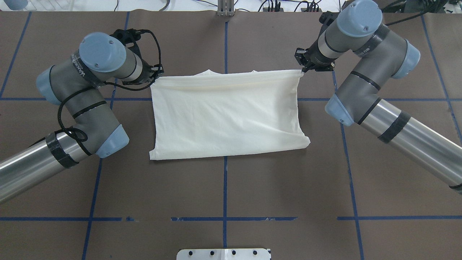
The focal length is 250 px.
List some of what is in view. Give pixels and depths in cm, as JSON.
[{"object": "blue plastic cup", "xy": [13, 5], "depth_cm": 107.7}]
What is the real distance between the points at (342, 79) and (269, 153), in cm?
40.4
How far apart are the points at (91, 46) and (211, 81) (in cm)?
40.2
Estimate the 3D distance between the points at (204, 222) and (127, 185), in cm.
26.8
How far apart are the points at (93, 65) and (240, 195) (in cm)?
53.0
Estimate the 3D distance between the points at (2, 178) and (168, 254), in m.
0.437
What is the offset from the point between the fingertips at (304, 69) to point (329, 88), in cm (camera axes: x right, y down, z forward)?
11.5, 5.0, 8.1
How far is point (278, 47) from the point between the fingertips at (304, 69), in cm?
19.3
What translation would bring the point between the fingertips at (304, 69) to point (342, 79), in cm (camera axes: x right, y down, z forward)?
16.8, 1.4, 9.6
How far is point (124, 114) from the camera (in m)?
0.871
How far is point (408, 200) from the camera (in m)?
0.786
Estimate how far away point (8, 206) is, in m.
0.760
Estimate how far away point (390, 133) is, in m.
0.534
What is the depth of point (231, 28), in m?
1.014
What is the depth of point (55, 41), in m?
0.977
